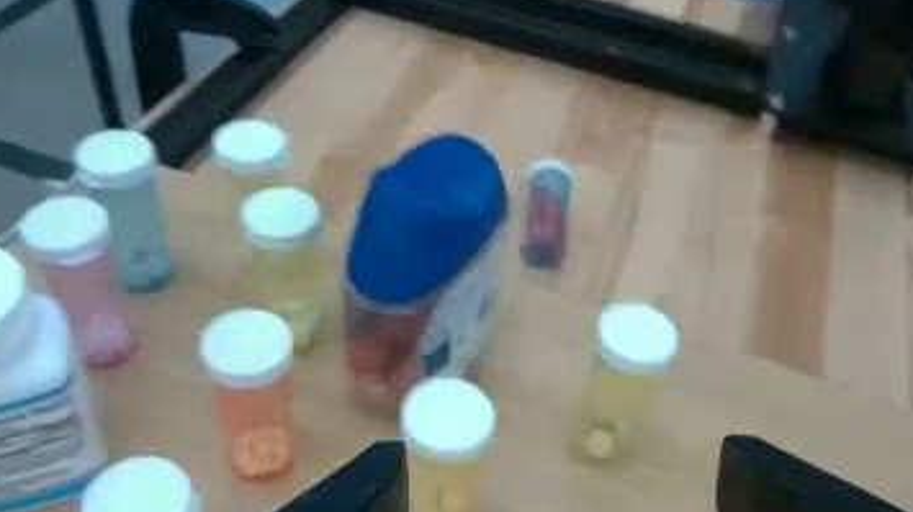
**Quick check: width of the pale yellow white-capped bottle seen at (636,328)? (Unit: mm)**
About 23 mm

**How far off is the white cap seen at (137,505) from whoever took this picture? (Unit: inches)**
About 8.2 in

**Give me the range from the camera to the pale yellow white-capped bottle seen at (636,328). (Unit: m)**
About 0.271 m

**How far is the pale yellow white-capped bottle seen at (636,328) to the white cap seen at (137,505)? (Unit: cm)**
About 15.6 cm

